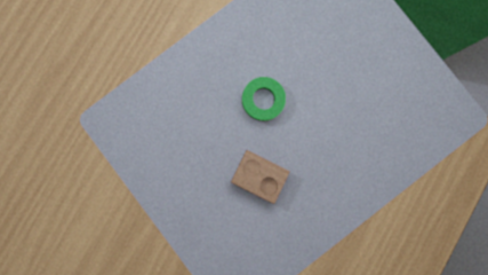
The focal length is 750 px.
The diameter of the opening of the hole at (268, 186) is 2.5 cm.
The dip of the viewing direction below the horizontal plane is 85°.
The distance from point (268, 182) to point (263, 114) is 9.8 cm.
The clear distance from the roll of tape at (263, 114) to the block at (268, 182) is 4.7 cm.
